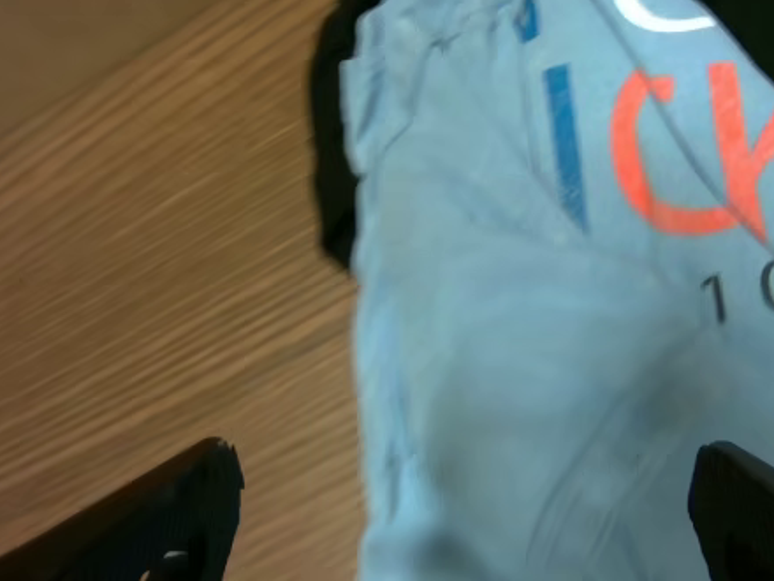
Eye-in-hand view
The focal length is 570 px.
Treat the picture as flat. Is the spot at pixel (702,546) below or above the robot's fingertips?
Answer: below
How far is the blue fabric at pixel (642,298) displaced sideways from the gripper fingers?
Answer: right by 4.9 cm
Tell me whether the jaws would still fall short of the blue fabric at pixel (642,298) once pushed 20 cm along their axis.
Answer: no
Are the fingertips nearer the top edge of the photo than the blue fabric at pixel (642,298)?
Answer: no
